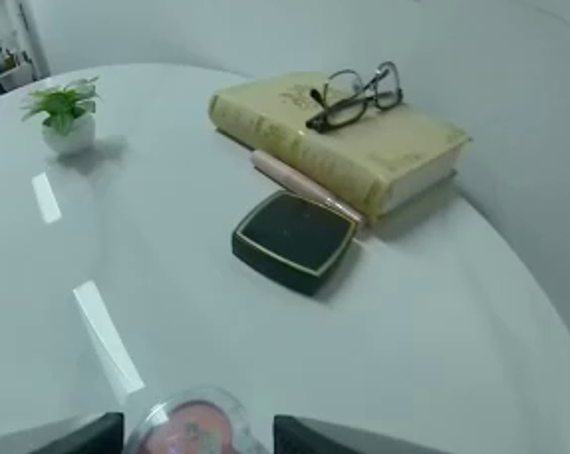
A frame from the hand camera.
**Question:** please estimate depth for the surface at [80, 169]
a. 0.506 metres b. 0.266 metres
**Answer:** b

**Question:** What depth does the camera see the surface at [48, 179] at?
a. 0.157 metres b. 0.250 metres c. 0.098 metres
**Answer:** b

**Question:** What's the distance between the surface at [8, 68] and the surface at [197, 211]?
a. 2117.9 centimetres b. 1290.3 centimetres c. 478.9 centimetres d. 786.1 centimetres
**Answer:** c

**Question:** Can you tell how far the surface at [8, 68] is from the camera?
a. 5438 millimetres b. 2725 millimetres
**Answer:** b

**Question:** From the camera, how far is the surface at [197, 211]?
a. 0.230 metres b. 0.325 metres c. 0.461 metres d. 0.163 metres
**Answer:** a

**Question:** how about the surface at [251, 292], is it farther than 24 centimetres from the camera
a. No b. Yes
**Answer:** a

